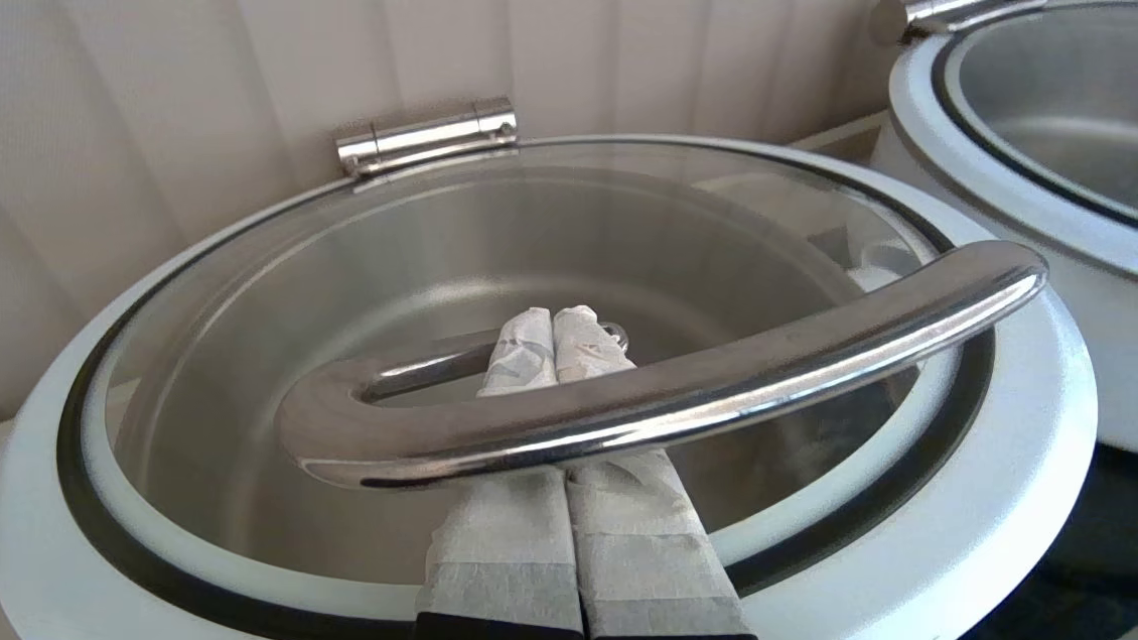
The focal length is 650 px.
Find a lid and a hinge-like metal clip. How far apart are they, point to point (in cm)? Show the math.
Lid: pixel (1032, 82), depth ≈ 52.3 cm
Hinge-like metal clip: pixel (384, 147), depth ≈ 41.4 cm
Gap across the image ≈ 51.9 cm
Depth gap = 52.3 − 41.4 = 10.9 cm
Straight-line distance = √(gap across the image² + depth gap²) = √(51.9² + 10.9²) = 53.0 cm
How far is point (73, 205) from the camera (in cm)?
37.3
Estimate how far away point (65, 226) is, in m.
0.378
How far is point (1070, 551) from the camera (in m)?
0.328
